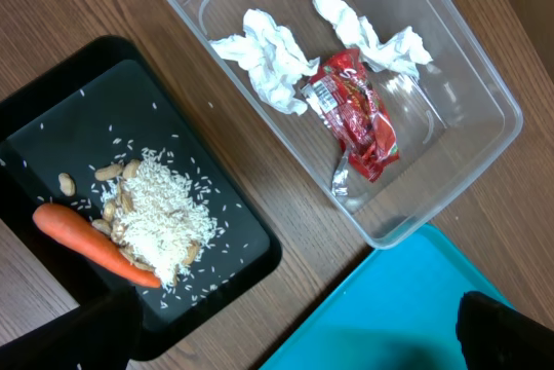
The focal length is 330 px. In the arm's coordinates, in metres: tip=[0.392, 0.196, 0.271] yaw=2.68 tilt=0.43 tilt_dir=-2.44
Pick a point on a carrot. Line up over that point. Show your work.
Carrot: at (61, 222)
Where the gripper would land: (256, 199)
Gap right in the picture ≈ -0.183 m
Gap up in the picture ≈ -0.016 m
Picture right, in the arm's axes = (cos(yaw), sin(yaw)) = (cos(2.68), sin(2.68)) = (-0.895, 0.445)
Picture up, in the arm's axes = (-sin(yaw), cos(yaw)) = (-0.445, -0.895)
Move = gap right × picture right + gap up × picture up = -0.183 × (-0.895, 0.445) + (-0.016) × (-0.445, -0.895) = (0.171, -0.067) m
Goal = tip + move = (0.392, 0.196) + (0.171, -0.067) = (0.563, 0.129) m
Length of the move = √(0.171² + (-0.067)²) = 0.184 m
Lined up before moving (within 0.02 m)? 0.184 ≥ 0.02, so no
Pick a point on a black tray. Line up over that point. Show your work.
Black tray: at (97, 101)
Where the gripper would land: (256, 199)
Gap right in the picture ≈ -0.157 m
Gap up in the picture ≈ 0.100 m
Picture right, in the arm's axes = (cos(yaw), sin(yaw)) = (cos(2.68), sin(2.68)) = (-0.895, 0.445)
Picture up, in the arm's axes = (-sin(yaw), cos(yaw)) = (-0.445, -0.895)
Move = gap right × picture right + gap up × picture up = -0.157 × (-0.895, 0.445) + 0.100 × (-0.445, -0.895) = (0.096, -0.159) m
Goal = tip + move = (0.392, 0.196) + (0.096, -0.159) = (0.488, 0.037) m
Length of the move = √(0.096² + (-0.159)²) = 0.186 m
Lined up before moving (within 0.02 m)? 0.186 ≥ 0.02, so no
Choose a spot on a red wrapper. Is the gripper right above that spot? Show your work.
Red wrapper: at (342, 96)
Where the gripper would land: (256, 199)
Gap right in the picture ≈ 0.087 m
Gap up in the picture ≈ 0.112 m
Picture right, in the arm's axes = (cos(yaw), sin(yaw)) = (cos(2.68), sin(2.68)) = (-0.895, 0.445)
Picture up, in the arm's axes = (-sin(yaw), cos(yaw)) = (-0.445, -0.895)
Move = gap right × picture right + gap up × picture up = 0.087 × (-0.895, 0.445) + 0.112 × (-0.445, -0.895) = (-0.128, -0.062) m
Goal = tip + move = (0.392, 0.196) + (-0.128, -0.062) = (0.264, 0.134) m
Length of the move = √((-0.128)² + (-0.062)²) = 0.142 m
Lined up (within 0.02 m)? 0.142 ≥ 0.02, so no
